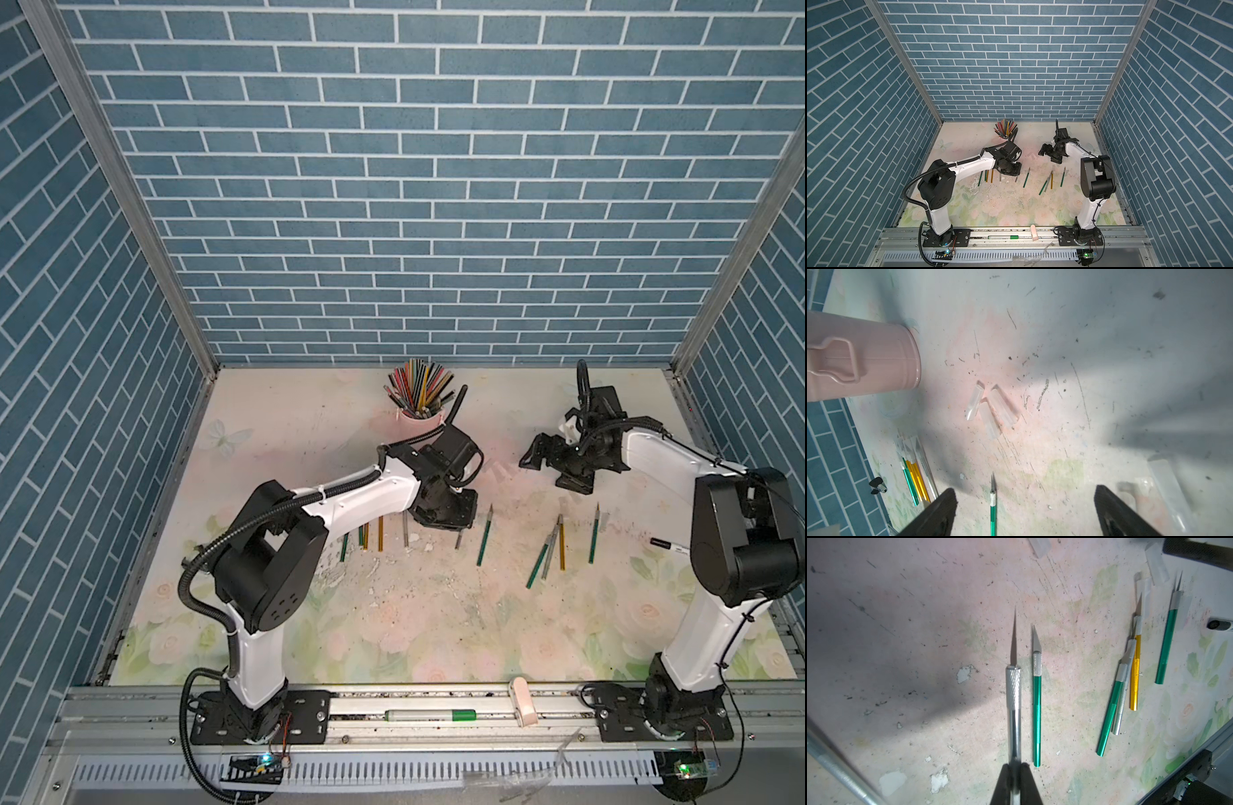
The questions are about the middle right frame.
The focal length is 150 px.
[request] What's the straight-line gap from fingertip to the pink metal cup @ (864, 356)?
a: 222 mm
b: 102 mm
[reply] a
